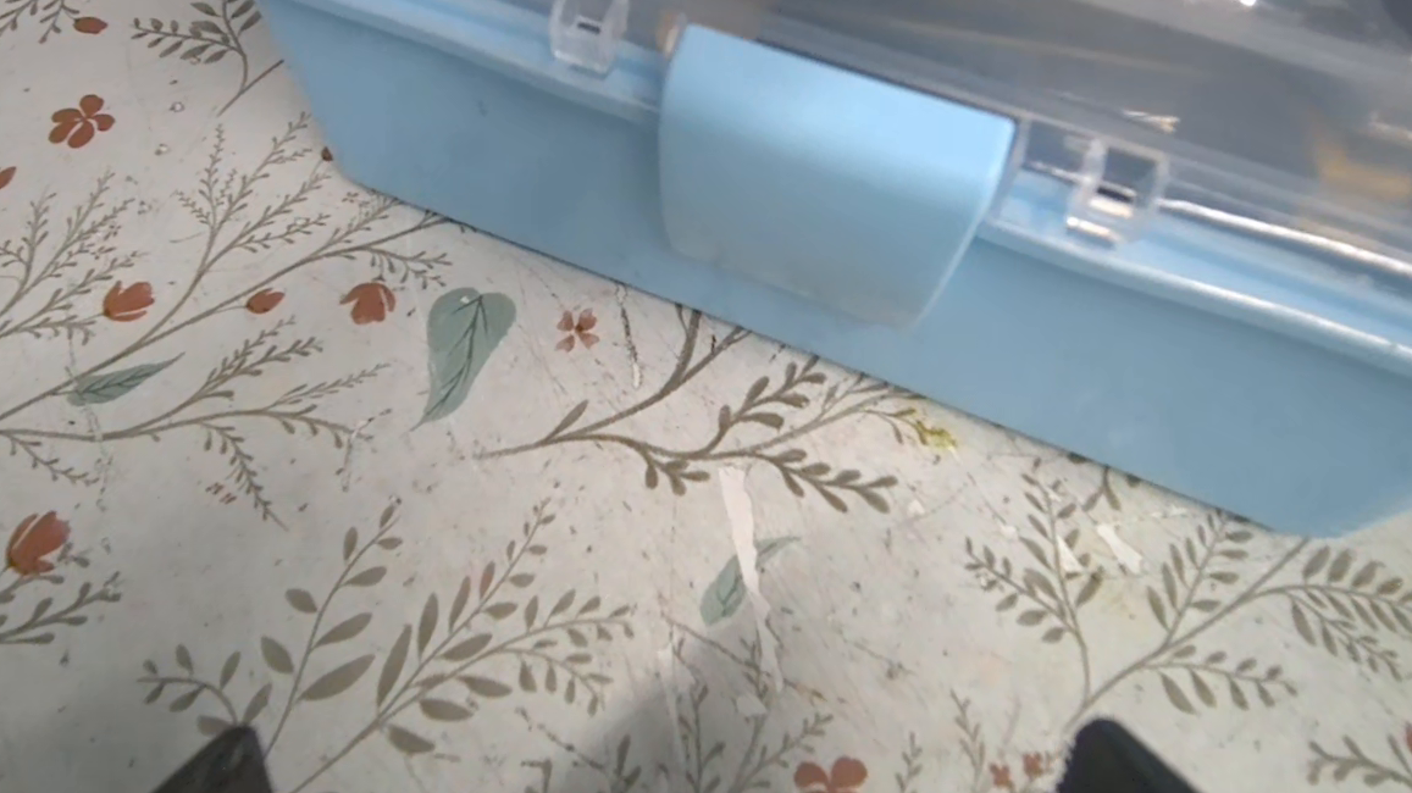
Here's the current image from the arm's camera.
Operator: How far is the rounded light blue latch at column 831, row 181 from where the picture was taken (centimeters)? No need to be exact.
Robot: 12 centimeters
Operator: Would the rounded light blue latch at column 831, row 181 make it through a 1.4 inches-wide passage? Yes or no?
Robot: no
